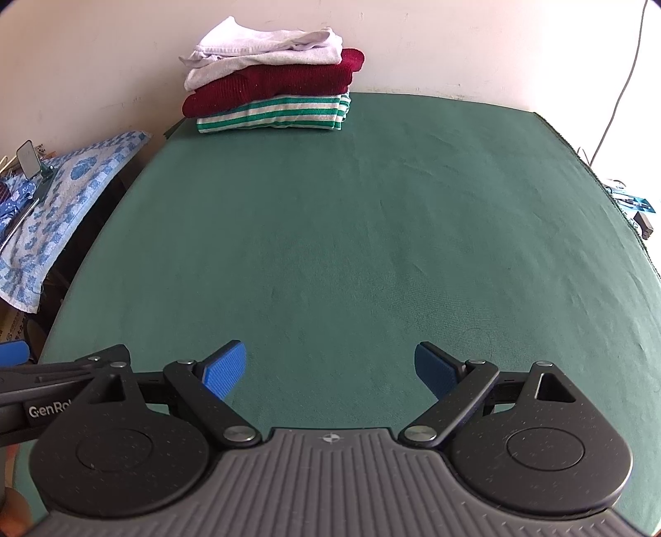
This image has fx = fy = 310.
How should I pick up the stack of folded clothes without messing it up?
Support it from underneath
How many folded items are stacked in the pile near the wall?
Three
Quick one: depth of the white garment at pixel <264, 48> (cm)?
37.6 centimetres
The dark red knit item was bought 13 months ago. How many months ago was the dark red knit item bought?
13 months
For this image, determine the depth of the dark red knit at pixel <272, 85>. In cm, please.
39.1 centimetres
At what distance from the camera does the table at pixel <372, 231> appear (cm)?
30.5 centimetres
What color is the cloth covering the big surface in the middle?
Dark green
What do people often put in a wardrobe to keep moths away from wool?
Cedar or lavender
